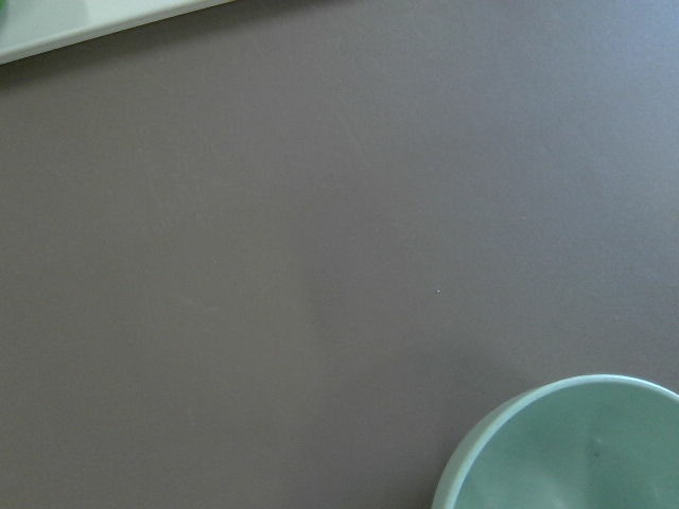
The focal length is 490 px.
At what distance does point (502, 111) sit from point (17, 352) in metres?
0.256

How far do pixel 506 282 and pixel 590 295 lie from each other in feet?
0.146

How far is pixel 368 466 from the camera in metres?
0.216

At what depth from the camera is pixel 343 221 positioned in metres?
0.237

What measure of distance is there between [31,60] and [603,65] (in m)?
0.297

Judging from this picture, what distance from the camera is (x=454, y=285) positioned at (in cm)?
23.8

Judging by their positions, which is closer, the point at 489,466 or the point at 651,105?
the point at 489,466

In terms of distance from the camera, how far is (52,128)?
0.743ft

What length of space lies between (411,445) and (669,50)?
268 millimetres

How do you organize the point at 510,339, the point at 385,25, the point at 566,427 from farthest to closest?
the point at 385,25, the point at 510,339, the point at 566,427

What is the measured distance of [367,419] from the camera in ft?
0.721

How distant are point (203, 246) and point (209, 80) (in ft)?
0.275

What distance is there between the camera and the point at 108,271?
0.713ft

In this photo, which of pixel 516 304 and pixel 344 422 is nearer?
pixel 344 422

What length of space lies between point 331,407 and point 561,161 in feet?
0.568

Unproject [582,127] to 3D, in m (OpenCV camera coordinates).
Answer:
(0.131, -0.070, 0.266)

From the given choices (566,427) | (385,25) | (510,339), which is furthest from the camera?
(385,25)

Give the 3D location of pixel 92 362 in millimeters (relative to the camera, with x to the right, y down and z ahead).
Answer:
(-105, 44, 209)

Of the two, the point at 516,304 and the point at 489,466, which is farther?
the point at 516,304

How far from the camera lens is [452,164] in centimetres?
25.1

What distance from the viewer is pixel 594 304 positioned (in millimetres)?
246

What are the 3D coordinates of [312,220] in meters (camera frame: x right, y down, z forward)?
(-0.013, -0.018, 0.235)

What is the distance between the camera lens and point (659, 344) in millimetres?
247
